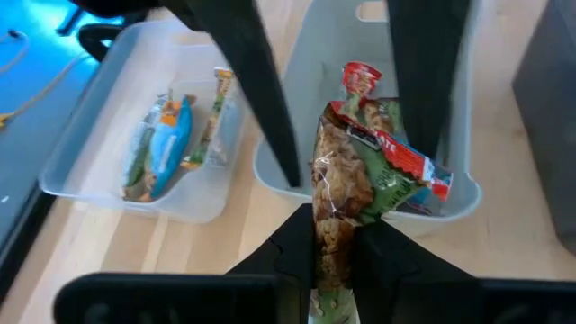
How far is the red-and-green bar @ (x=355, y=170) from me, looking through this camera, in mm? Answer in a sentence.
The red-and-green bar @ (x=355, y=170) is at a depth of 85 millimetres.

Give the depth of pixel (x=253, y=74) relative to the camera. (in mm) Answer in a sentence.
Pixel (x=253, y=74) sits 89 millimetres from the camera.

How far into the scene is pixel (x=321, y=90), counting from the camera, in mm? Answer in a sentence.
In this image, the depth of pixel (x=321, y=90) is roughly 313 millimetres.

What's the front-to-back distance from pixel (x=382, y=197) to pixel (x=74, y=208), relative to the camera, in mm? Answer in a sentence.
With pixel (x=382, y=197) set to zero depth, pixel (x=74, y=208) sits at 234 millimetres.

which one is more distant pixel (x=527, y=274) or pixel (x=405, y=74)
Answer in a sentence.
Of pixel (x=527, y=274) and pixel (x=405, y=74), the more distant from the viewpoint is pixel (x=527, y=274).

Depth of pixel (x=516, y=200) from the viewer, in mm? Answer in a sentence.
Measured from the camera, pixel (x=516, y=200) is 224 millimetres away.

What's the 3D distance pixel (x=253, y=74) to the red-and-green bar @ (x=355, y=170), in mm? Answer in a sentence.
The real-world distance between pixel (x=253, y=74) and the red-and-green bar @ (x=355, y=170) is approximately 43 millimetres.

